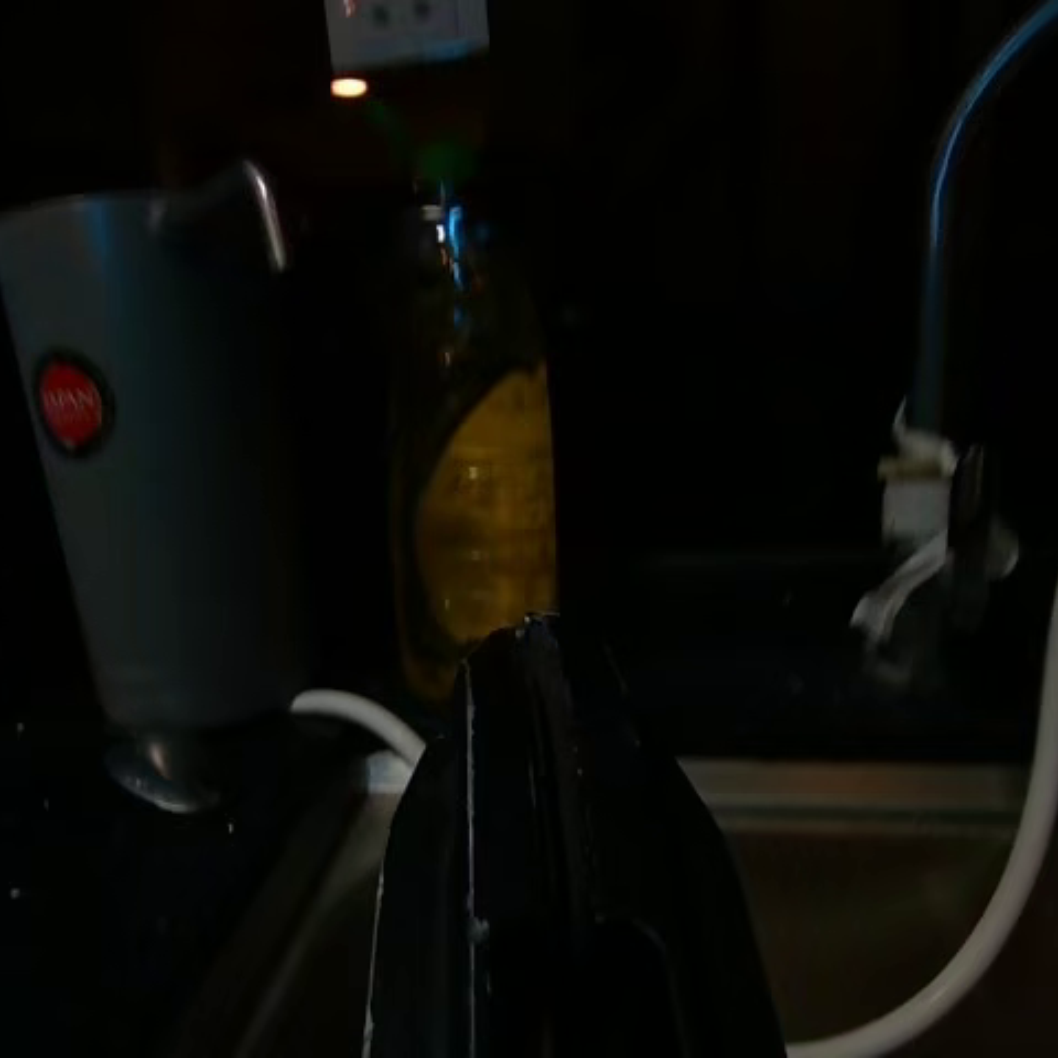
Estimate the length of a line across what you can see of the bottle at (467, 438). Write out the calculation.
Actual span ≈ 7.5 cm
Edges: (395, 441), (549, 435)
Apparent span = √((549 - 395)² + (441 - 435)²) = 154 px
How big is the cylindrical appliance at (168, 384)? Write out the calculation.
Actual span ≈ 23.3 cm
Edges: (125, 195), (245, 717)
Apparent span = √((245 - 125)² + (717 - 195)²) = 536 px
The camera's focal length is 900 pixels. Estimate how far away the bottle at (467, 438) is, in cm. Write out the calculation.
Distance = focal length · actual span / apparent span = 900 · 7.5 / 154 = 43.8 cm
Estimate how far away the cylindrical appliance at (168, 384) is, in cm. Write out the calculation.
Distance = focal length · actual span / apparent span = 900 · 23.3 / 536 = 39.1 cm
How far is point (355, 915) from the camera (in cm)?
34.9
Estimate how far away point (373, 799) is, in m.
0.403
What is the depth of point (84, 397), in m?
0.376
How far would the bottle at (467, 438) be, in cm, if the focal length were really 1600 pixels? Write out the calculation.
Distance = focal length · actual span / apparent span = 1600 · 7.5 / 154 = 77.9 cm
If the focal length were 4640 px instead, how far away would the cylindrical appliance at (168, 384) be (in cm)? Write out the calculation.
Distance = focal length · actual span / apparent span = 4640 · 23.3 / 536 = 201.7 cm
